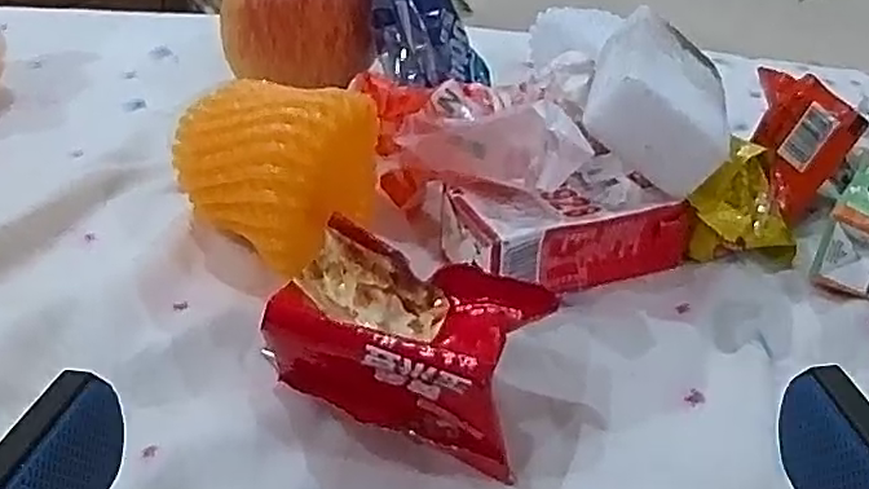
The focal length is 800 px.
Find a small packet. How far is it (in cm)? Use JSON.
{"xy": [422, 45], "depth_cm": 38.3}
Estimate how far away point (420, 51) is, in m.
0.383
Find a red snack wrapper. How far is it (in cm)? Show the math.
Location: (401, 355)
Opposite edges: (271, 298), (493, 375)
Apparent size = √((493 − 271)² + (375 − 298)²) = 235 px
True size ≈ 5.7 cm
Distance from the camera = focal length × true size / apparent size = 800 × 5.7 / 235 = 19.4 cm
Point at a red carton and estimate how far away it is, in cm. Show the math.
Location: (601, 225)
Opposite edges: (442, 250), (688, 205)
Apparent size = √((688 − 442)² + (250 − 205)²) = 250 px
True size ≈ 9.2 cm
Distance from the camera = focal length × true size / apparent size = 800 × 9.2 / 250 = 29.4 cm
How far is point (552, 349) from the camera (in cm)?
25.5
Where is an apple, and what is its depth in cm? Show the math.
Location: (292, 16)
Opposite edges: (220, 20), (369, 20)
Apparent size = 369 − 220 = 149 px
True size ≈ 7.6 cm
Distance from the camera = focal length × true size / apparent size = 800 × 7.6 / 149 = 40.8 cm
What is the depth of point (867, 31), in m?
0.916
